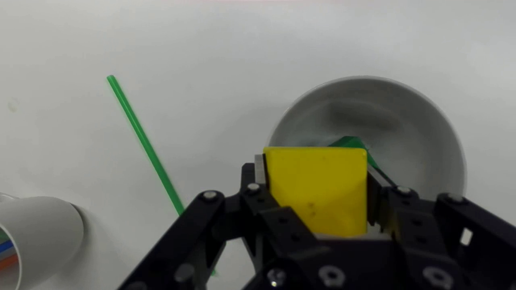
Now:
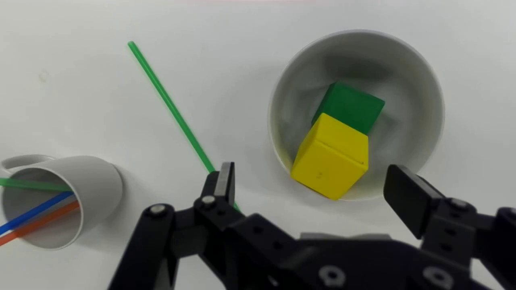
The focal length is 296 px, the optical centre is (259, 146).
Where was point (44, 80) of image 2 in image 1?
[12, 110]
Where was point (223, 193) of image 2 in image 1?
on the gripper
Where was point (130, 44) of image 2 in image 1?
[110, 78]
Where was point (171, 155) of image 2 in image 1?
[141, 201]
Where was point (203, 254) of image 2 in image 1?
on the gripper
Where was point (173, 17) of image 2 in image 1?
[156, 54]
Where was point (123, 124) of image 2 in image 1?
[92, 163]
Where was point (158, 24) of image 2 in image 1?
[139, 60]
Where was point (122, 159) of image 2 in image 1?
[87, 202]
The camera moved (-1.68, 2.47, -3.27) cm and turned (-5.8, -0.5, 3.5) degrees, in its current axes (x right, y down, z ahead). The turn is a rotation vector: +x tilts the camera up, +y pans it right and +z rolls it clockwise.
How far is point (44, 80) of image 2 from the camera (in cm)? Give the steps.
In image 1: (12, 110)
Lens distortion: small
Without the rotation = (12, 110) rotated by (5.8, 0.5, -3.5) degrees = (10, 95)
Shift in x = 10 - 44 = -34 px
Pixels from centre = 10 - 259 = -249 px
Depth = (focal length * move right - pixels from centre * move ahead) / shift = (296 * (-1.68) - (-249) * (-3.27)) / (-34) = (-497.28 - 814.23) / (-34) = -1311.51 / (-34) = 38.6 cm
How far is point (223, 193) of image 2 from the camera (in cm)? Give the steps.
In image 1: it moves with the camera, so can't triangulate
Depth by eye: about 12.6 cm
